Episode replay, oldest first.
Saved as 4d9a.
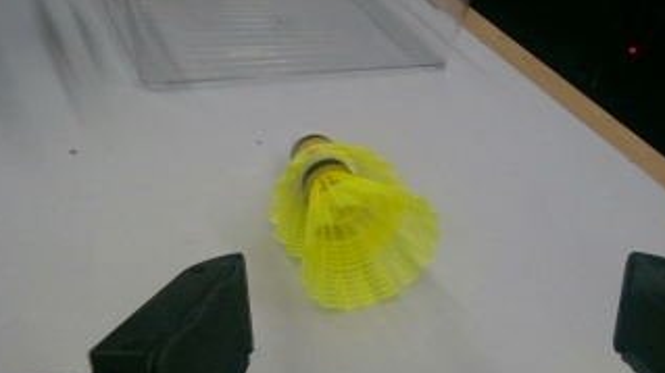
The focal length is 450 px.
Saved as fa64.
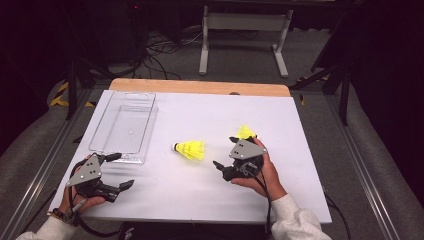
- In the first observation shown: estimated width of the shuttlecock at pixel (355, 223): 8.2 centimeters.
